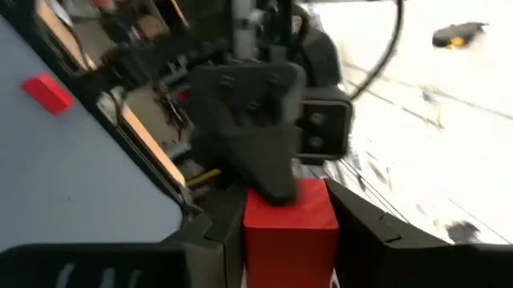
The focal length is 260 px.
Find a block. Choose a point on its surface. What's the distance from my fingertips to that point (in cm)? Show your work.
Where the fingertips would meet: at (282, 190), depth: about 10.9 cm
Block: at (289, 220), depth: about 7.9 cm
Forward = object depth - fingertip depth = 7.9 - 10.9 = -3.0 cm
Right of the fingertips: about -0.1 cm
Down from the fingertips: about 0.4 cm
Straight-line distance = sqrt(forward^2 + right^2 + down^2) = sqrt((-3.0)^2 + (-0.1)^2 + 0.4^2) = 3.0 cm
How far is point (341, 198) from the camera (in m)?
0.085
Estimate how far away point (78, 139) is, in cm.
43.4
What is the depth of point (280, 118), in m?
0.105
